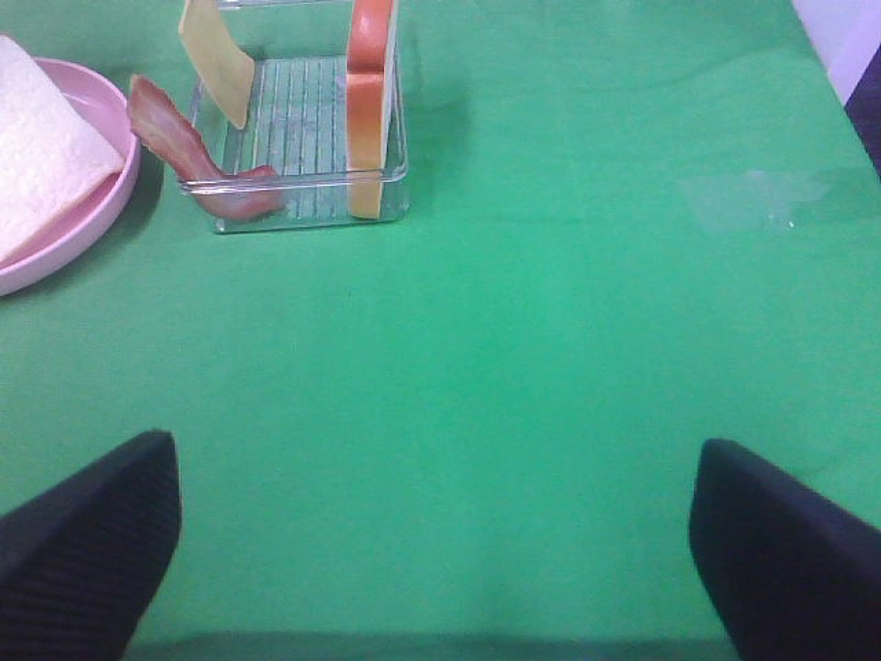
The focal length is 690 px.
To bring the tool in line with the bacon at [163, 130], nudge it left.
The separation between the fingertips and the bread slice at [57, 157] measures 16.4 inches.
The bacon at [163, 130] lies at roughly 14.8 inches from the camera.
